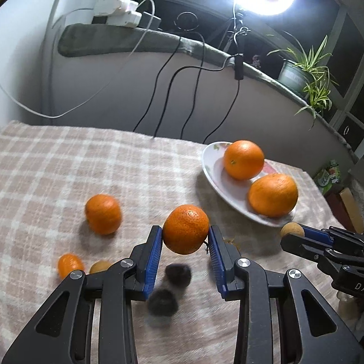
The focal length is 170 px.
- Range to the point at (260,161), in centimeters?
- roughly 25.4 centimeters
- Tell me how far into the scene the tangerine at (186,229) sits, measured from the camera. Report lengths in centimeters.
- roughly 11.0 centimeters
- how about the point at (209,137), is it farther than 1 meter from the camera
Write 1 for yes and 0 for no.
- 0
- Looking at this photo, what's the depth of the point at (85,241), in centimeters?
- roughly 14.2 centimeters
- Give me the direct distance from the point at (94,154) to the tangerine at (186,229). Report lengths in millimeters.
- roughly 186 millimeters
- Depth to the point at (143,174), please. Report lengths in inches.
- roughly 9.0 inches
